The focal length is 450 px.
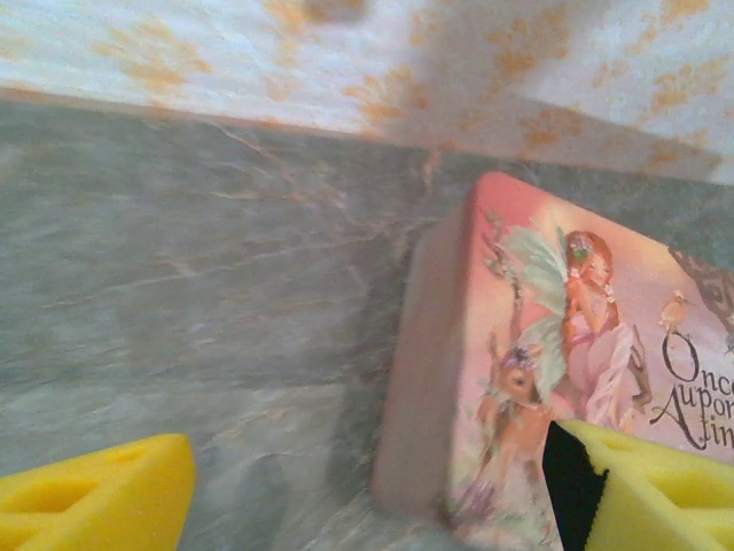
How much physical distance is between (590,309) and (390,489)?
0.445ft

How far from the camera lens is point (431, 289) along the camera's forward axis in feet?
0.82

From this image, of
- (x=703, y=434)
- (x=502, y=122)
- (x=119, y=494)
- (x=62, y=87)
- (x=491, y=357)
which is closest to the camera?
(x=119, y=494)

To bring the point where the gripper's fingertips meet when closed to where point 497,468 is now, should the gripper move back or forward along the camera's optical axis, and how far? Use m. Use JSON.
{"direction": "forward", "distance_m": 0.087}

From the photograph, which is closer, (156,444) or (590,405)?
(156,444)

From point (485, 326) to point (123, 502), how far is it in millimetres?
163

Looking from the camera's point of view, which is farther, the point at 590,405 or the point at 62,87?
the point at 62,87

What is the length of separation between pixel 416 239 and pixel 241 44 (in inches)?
6.33

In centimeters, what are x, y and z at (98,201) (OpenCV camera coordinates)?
(-14.6, -4.2, 24.8)

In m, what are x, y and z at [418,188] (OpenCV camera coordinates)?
(0.041, -0.064, 0.330)

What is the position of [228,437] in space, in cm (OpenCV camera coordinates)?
(-6.8, 8.2, 22.9)

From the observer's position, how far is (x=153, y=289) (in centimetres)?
24.2

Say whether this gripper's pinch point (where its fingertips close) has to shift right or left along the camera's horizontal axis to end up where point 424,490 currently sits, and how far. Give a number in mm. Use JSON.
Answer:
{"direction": "right", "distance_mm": 25}

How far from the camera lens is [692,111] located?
0.36 m

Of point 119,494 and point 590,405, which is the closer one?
point 119,494

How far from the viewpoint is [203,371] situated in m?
0.24

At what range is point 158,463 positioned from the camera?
3.18 inches

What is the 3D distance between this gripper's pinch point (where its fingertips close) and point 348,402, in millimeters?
168

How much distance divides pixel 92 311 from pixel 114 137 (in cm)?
10.7

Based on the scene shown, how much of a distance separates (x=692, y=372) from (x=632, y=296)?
0.05m

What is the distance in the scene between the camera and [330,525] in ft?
0.76

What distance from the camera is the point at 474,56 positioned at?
0.28m

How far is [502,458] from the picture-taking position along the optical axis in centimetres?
18.3

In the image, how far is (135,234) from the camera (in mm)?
249

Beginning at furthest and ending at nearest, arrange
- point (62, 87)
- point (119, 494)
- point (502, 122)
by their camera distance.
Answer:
point (502, 122)
point (62, 87)
point (119, 494)

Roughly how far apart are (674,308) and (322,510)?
22.4cm

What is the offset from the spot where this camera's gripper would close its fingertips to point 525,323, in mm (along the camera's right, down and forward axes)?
(76, -13, 118)
